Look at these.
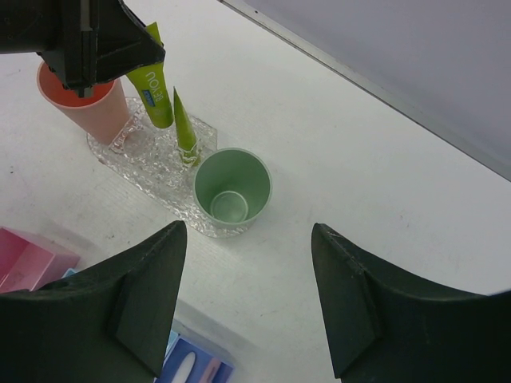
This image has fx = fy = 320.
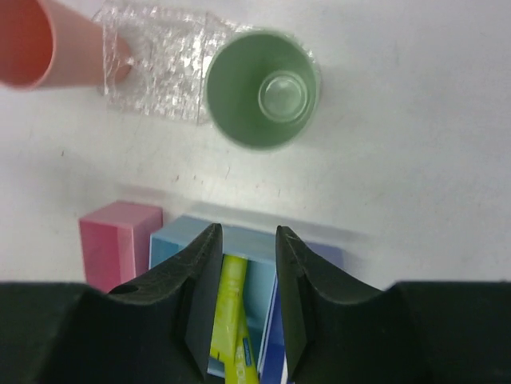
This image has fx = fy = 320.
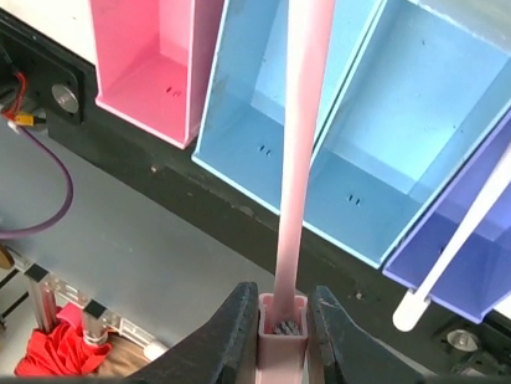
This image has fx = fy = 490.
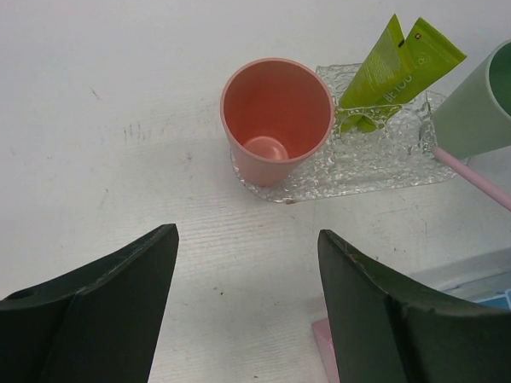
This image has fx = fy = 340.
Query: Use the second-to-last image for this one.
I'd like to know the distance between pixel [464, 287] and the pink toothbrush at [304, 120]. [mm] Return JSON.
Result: {"result_mm": 279}
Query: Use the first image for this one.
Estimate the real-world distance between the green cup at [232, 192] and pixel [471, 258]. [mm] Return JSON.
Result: {"result_mm": 394}
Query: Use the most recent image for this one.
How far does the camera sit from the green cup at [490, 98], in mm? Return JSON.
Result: {"result_mm": 272}
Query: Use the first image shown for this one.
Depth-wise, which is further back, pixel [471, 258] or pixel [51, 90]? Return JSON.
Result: {"result": "pixel [471, 258]"}
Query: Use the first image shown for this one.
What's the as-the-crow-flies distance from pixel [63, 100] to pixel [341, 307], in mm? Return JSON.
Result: {"result_mm": 420}
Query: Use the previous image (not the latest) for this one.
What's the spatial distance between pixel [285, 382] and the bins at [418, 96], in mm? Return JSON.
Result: {"result_mm": 235}
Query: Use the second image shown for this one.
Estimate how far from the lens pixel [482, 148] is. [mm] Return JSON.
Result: {"result_mm": 327}
